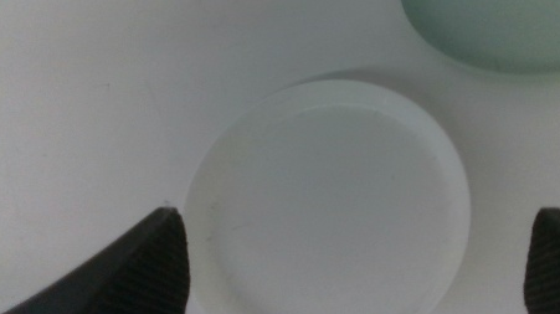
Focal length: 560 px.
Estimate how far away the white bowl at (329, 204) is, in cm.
36.8
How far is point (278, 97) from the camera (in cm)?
40.6
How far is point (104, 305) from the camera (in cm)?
8.1
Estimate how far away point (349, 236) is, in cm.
35.0
